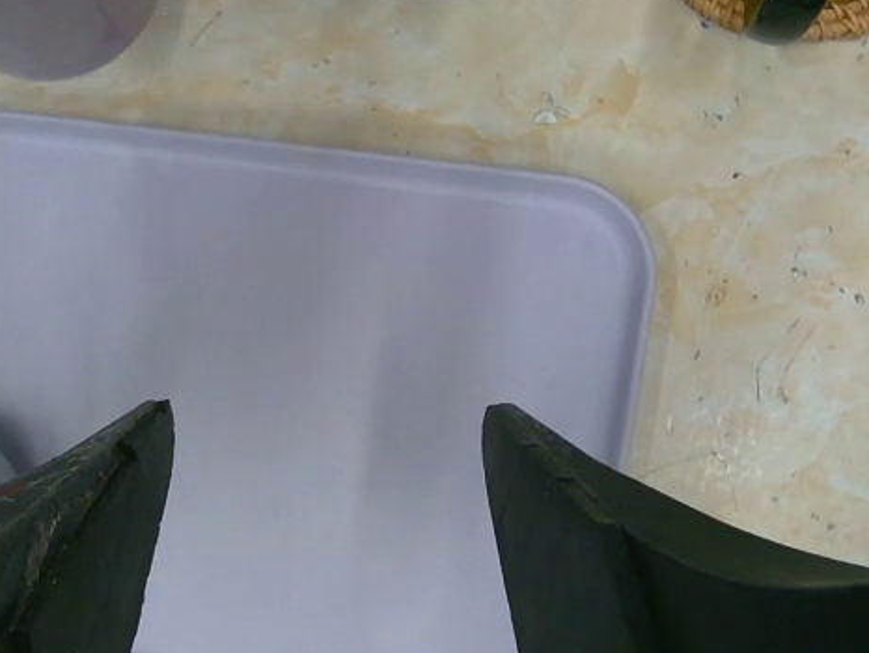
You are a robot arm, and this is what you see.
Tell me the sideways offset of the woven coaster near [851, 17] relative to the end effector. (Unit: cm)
17 right
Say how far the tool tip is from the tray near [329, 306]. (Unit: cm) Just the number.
13
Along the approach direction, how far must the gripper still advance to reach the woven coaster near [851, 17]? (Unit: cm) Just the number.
15
